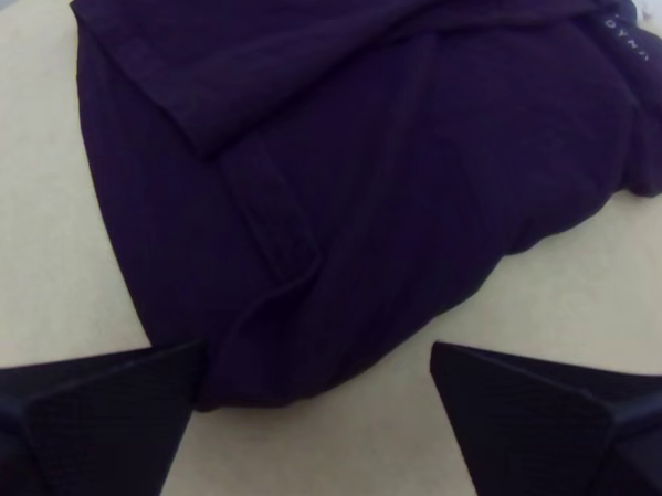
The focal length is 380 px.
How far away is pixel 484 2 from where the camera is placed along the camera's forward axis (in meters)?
0.194

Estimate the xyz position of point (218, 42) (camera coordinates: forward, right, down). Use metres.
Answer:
(0.163, -0.055, -0.102)

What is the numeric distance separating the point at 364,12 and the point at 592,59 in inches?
6.79

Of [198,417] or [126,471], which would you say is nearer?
[126,471]

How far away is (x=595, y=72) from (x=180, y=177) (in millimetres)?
263

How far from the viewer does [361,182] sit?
147mm

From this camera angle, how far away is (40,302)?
128mm

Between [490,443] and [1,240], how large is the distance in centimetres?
20.7

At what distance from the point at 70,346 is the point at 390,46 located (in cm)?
20.3

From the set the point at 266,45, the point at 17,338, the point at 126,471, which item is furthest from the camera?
the point at 266,45

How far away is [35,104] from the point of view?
15.8cm

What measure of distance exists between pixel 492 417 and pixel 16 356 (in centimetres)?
17.7

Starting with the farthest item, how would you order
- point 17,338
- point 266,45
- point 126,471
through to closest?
point 266,45 > point 17,338 > point 126,471

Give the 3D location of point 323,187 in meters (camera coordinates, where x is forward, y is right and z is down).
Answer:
(0.146, -0.003, -0.023)

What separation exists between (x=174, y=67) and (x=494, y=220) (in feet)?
0.530

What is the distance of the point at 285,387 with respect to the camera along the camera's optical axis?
124mm

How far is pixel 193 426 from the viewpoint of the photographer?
125 mm

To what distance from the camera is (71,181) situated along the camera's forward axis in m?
0.147

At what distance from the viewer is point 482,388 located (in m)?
0.078

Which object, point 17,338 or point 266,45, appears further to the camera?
point 266,45

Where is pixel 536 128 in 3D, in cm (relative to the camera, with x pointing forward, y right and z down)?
(17.0, 10.6, -6.2)

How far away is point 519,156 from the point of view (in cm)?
16.2
